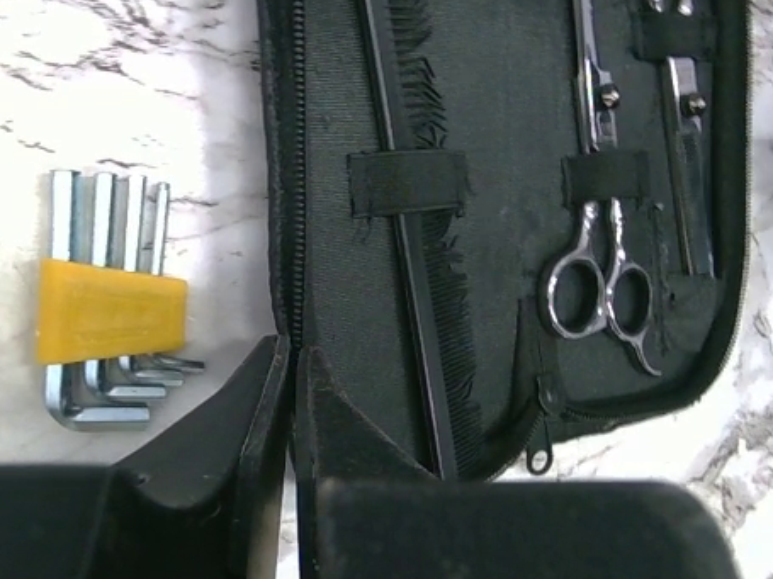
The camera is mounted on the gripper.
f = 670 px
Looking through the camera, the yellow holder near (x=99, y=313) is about 14.8 centimetres away.
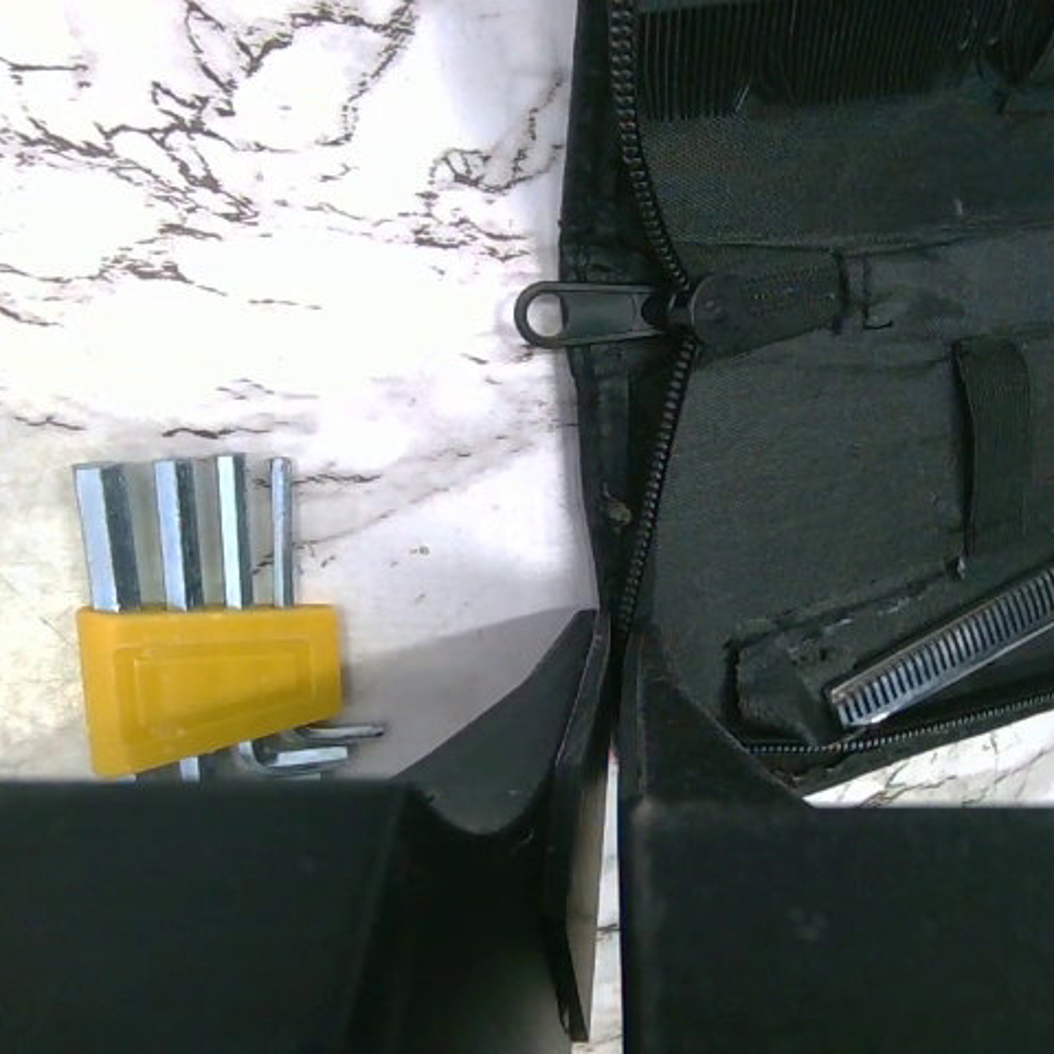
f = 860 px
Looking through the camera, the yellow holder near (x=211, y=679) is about 12.1 centimetres away.
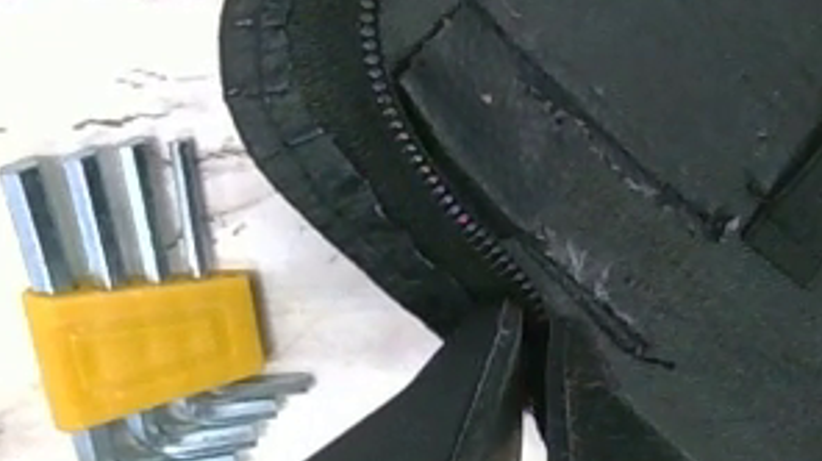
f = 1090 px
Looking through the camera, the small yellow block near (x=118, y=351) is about 16.8 centimetres away.
